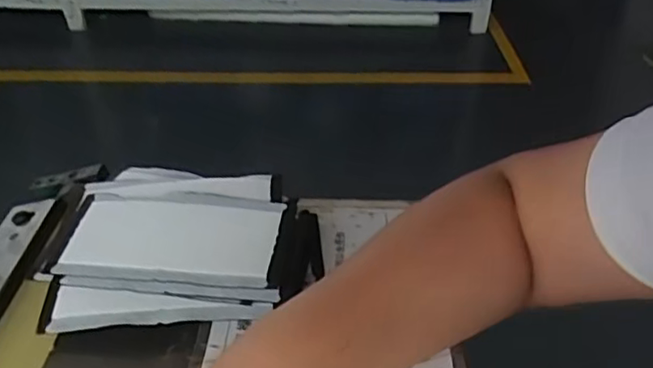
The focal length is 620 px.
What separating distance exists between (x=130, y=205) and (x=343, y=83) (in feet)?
7.149

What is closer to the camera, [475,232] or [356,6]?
[475,232]

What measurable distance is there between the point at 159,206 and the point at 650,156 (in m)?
0.289

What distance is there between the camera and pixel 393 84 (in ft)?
8.408

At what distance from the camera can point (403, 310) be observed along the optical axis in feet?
0.928

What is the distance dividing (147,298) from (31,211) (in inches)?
5.95

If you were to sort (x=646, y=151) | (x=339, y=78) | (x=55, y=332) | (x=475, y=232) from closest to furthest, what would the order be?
(x=646, y=151) → (x=475, y=232) → (x=55, y=332) → (x=339, y=78)

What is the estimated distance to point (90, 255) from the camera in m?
0.382

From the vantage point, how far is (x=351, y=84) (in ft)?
8.392

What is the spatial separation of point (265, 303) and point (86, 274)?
11.3 centimetres

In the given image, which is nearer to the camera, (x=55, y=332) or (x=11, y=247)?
(x=55, y=332)

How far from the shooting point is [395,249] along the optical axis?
317 millimetres

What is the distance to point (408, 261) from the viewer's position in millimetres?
310

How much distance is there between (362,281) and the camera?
11.48 inches

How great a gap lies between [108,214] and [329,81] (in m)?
2.172

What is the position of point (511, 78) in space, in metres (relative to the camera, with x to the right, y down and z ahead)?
(0.792, -0.451, 2.641)

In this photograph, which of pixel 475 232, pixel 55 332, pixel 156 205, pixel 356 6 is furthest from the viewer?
pixel 356 6

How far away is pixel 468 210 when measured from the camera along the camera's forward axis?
332 mm

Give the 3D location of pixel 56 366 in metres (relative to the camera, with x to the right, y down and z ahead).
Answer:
(-0.158, 0.107, 0.359)

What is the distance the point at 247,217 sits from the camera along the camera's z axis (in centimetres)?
39.9

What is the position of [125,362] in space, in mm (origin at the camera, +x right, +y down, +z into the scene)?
(-120, 107, 365)

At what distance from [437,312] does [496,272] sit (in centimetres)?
4.4

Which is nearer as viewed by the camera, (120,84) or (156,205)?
(156,205)
